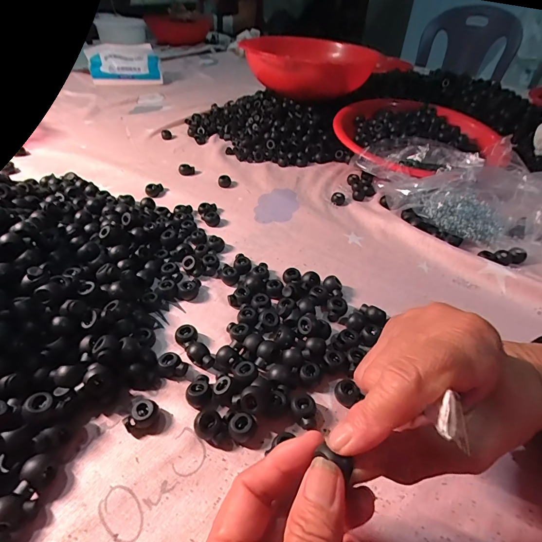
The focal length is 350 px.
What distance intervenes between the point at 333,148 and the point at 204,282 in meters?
0.341

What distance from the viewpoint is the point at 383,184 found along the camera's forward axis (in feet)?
1.451

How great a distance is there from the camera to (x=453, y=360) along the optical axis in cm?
15.1

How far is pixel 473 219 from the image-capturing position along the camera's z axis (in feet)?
1.300

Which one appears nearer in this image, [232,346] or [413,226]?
[232,346]

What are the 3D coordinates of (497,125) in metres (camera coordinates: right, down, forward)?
(0.421, -0.270, 0.643)

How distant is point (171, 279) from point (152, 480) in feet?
0.552

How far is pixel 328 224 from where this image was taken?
418 mm

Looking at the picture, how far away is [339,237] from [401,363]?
9.92 inches

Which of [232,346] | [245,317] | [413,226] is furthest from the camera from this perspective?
[413,226]

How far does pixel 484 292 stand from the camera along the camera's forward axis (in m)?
0.337

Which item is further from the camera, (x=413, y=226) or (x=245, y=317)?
(x=413, y=226)

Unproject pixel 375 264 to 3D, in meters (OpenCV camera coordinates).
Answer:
(0.109, -0.006, 0.360)

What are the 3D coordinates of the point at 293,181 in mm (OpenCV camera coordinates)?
(32, -126, 488)

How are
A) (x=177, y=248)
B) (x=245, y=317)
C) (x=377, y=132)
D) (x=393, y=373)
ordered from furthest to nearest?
(x=377, y=132)
(x=177, y=248)
(x=245, y=317)
(x=393, y=373)

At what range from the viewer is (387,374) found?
156mm

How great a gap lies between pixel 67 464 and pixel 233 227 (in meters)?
0.268

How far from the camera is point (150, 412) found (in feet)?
0.747

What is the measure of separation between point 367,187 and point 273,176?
130 millimetres

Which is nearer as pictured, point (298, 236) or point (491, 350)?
point (491, 350)

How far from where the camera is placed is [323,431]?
23.6 centimetres

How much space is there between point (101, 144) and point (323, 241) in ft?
1.338

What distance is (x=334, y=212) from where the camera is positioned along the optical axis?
0.437 meters
